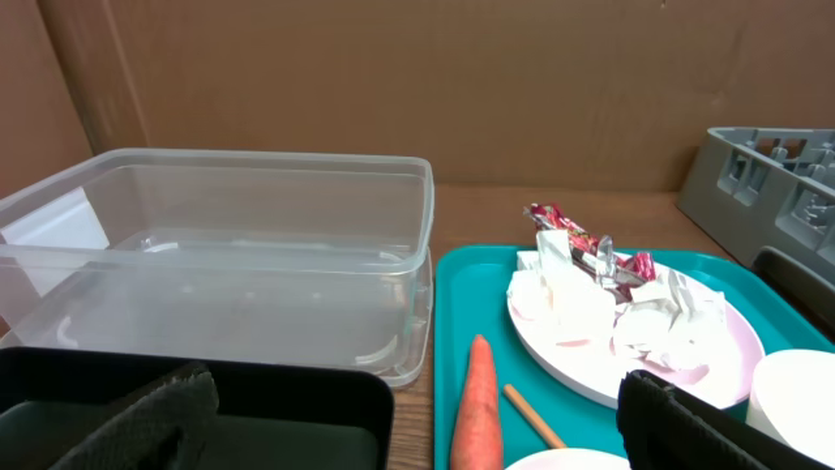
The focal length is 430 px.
Q: Should a person facing the camera turn left to look at the white napkin near 671,327?
A: yes
Q: Is the strip of image to the left of the white napkin near 671,327 wider than the strip to its right?
A: yes
